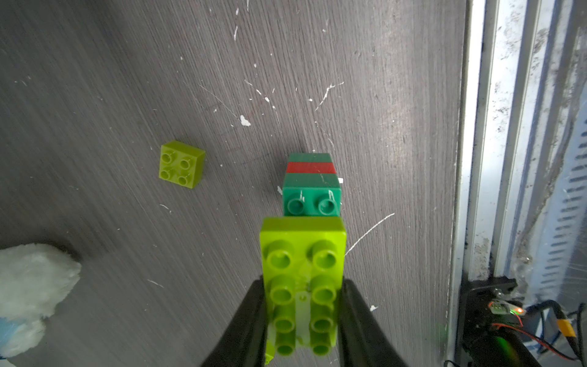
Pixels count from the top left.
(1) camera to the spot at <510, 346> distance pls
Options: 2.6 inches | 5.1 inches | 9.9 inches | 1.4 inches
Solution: 9.9 inches
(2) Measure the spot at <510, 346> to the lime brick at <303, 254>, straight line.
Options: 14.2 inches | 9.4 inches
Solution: 14.2 inches
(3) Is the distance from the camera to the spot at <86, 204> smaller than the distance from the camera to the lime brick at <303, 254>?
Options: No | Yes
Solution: No
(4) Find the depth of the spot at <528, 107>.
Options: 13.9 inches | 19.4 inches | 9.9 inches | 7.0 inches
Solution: 7.0 inches
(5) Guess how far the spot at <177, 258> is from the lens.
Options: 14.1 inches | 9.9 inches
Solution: 9.9 inches
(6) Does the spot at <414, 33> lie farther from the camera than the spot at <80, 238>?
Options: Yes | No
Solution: No
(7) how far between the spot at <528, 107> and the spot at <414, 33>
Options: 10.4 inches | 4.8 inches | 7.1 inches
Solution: 4.8 inches
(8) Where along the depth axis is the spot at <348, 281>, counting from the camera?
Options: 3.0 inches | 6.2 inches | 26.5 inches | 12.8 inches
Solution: 3.0 inches
